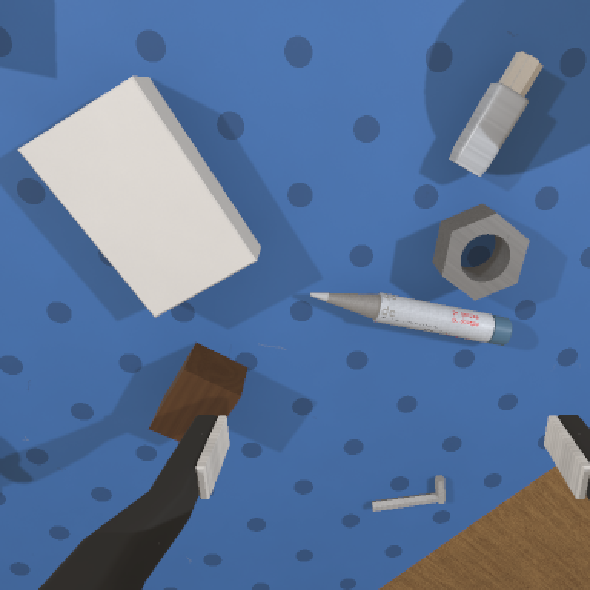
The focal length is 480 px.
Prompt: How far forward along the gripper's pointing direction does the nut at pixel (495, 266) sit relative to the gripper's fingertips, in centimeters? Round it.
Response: 12 cm more.

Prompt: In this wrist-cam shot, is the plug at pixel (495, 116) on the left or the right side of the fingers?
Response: Right for the plug at pixel (495, 116).

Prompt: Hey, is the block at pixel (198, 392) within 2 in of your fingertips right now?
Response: nope

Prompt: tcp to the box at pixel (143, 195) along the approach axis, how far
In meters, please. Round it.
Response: That'd be 0.09 m.

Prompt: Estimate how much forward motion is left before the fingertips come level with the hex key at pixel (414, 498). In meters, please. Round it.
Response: Approximately 0.13 m.

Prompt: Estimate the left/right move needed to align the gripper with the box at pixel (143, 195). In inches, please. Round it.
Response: About 4 in left.

